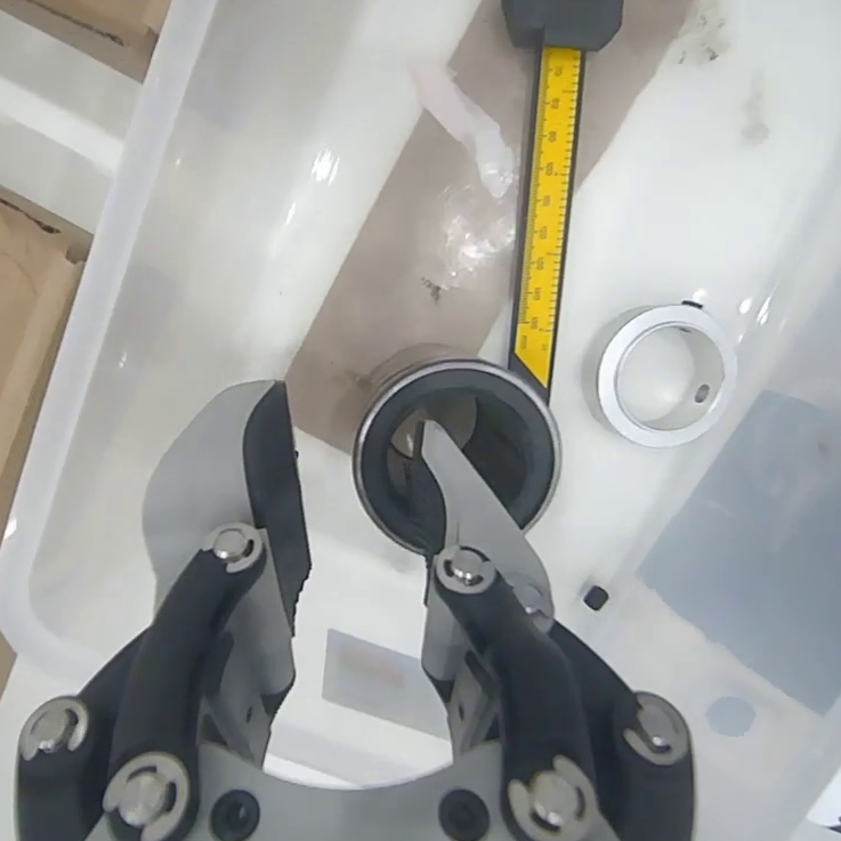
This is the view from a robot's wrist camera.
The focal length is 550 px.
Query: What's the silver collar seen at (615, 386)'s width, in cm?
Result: 4.9 centimeters
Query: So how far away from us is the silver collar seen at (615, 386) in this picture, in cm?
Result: 19.2 centimeters
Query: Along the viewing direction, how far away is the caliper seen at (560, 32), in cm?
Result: 16.1 centimeters
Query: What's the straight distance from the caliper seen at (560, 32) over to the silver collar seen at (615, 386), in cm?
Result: 11.4 centimeters
